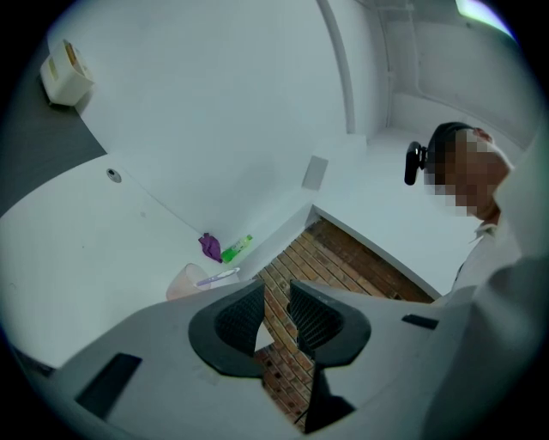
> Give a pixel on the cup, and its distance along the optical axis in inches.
184,283, 9.0 inches
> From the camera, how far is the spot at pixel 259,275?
Its depth is about 31.9 inches.
